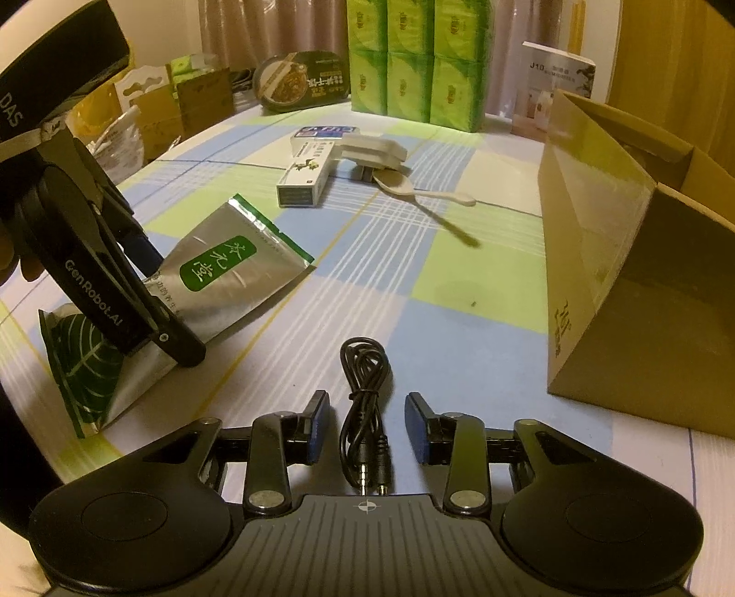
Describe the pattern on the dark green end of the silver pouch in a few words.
Pale leaf with veins
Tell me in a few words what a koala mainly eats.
Eucalyptus leaves
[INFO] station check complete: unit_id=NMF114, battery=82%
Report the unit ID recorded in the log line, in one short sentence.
The unit ID is NMF114.
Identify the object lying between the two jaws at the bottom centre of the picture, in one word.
Cable
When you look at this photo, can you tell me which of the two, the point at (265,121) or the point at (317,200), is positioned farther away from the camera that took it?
the point at (265,121)
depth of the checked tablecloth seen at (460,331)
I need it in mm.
~208 mm
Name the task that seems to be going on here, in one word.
Packing
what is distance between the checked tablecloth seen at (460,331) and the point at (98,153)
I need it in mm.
~1264 mm
